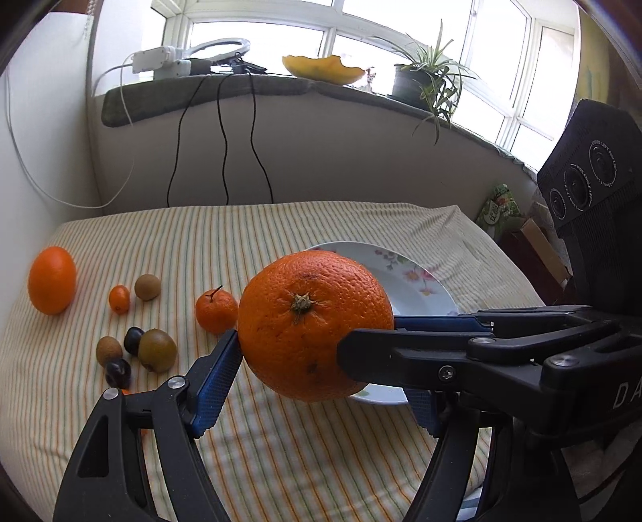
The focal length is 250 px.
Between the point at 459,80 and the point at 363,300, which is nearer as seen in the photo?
the point at 363,300

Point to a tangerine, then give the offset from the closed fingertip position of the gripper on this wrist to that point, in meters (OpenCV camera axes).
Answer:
(216,311), offset (-0.077, 0.000, 0.048)

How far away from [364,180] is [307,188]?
14.1 centimetres

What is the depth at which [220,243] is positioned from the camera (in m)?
0.28

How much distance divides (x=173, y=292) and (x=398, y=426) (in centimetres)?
23.4

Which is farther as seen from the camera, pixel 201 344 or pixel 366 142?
pixel 366 142

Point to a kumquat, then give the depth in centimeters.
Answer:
(119, 298), 17.5 centimeters

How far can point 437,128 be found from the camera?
1.257ft

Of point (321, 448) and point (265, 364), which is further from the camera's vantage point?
point (321, 448)

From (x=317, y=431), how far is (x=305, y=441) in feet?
0.04

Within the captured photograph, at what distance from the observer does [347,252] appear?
263 millimetres

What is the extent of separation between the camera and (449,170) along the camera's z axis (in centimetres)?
60.6

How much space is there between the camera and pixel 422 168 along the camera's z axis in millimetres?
580

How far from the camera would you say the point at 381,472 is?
12.5 cm

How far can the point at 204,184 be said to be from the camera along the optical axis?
441 millimetres

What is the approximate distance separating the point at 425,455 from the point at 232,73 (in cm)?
62.6

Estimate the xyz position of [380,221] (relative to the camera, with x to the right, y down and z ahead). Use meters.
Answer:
(0.102, -0.072, 0.379)

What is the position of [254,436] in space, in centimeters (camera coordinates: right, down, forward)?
(-4.2, 11.5, 13.5)

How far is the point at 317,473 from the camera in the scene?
122 millimetres
